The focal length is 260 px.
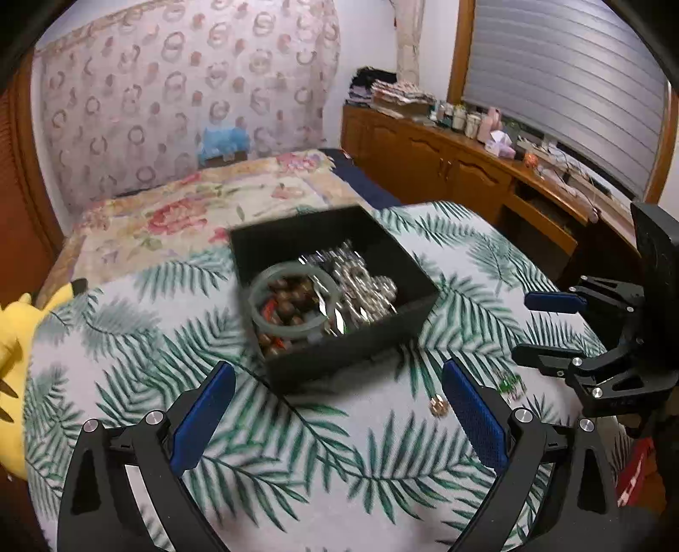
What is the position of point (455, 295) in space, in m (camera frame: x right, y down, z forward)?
(0.120, 0.006, 0.254)

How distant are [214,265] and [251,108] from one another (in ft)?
6.064

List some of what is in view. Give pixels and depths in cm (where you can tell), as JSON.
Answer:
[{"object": "small gold ring", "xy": [439, 409]}, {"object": "yellow plush toy", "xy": [13, 322]}, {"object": "black open box", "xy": [407, 271], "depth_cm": 20.4}, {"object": "floral bed", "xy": [203, 204], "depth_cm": 90.3}, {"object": "green jade bangle", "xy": [254, 305]}]

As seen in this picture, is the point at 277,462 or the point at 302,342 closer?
the point at 277,462

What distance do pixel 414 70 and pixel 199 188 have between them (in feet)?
5.707

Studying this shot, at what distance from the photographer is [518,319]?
0.238 m

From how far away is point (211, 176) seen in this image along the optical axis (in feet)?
3.498

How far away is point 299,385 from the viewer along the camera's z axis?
0.176m

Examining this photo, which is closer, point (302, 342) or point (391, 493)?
point (391, 493)

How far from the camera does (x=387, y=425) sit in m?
0.162

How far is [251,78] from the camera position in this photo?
131.8cm

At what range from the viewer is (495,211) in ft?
3.484

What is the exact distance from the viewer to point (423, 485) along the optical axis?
0.132 meters

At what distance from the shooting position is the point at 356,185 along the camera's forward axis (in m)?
1.081

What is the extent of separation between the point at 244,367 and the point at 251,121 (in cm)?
196.5

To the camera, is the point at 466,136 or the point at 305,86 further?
the point at 305,86

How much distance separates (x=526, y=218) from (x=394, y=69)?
1.573 metres

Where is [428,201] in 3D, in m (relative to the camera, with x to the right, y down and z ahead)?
(0.528, -0.522, 1.434)
